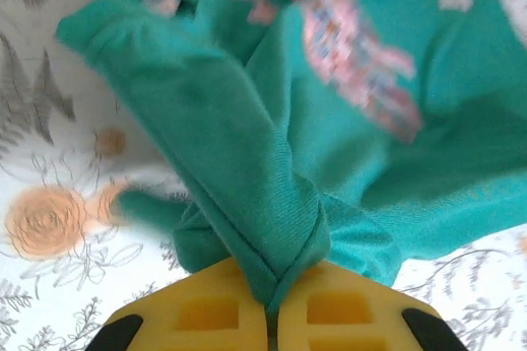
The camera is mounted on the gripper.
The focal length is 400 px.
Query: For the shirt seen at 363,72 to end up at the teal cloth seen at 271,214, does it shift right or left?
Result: left
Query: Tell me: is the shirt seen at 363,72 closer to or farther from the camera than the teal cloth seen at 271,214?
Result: farther
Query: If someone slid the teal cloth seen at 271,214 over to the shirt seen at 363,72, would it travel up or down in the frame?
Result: up
